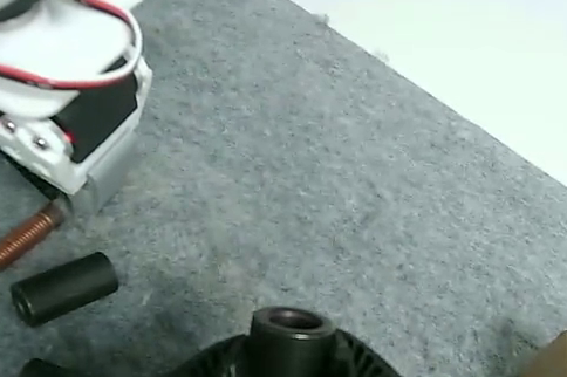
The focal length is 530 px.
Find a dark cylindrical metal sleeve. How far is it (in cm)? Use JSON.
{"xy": [57, 292], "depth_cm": 18.7}
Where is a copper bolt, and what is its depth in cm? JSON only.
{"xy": [32, 231], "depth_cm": 20.3}
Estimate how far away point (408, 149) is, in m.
0.36
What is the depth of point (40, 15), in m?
0.15
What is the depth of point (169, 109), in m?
0.29
